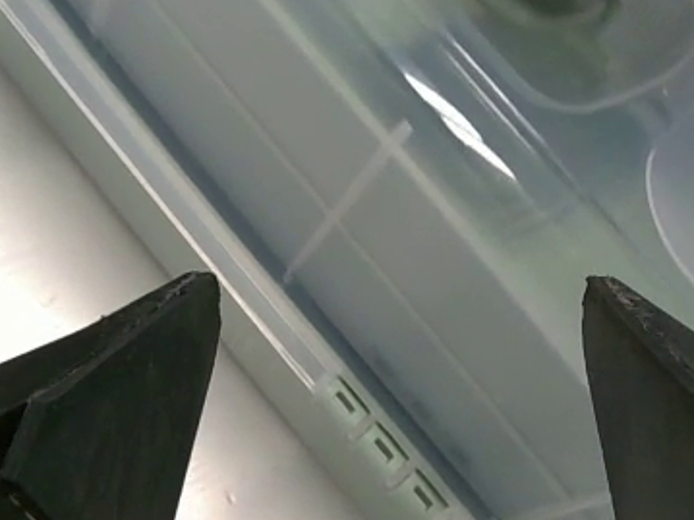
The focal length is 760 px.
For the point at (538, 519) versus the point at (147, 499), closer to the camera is the point at (147, 499).
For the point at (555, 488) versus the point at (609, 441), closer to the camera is the point at (609, 441).
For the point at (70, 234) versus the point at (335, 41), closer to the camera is the point at (335, 41).
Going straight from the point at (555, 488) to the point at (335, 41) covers 14.0 cm.
